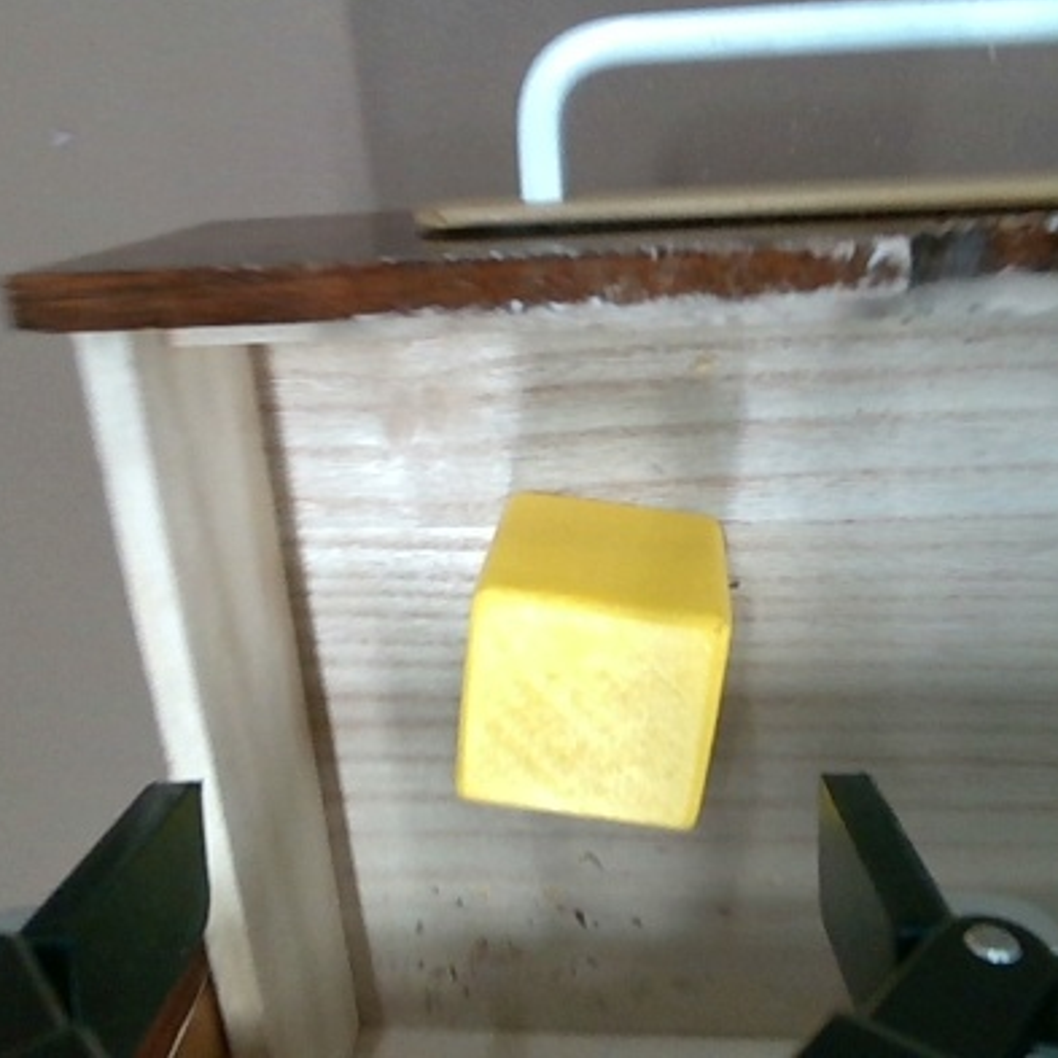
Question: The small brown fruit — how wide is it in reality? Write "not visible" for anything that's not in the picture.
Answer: not visible

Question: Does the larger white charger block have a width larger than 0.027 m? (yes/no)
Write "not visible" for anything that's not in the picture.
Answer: not visible

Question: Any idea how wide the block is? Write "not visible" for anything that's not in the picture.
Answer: 0.052 m

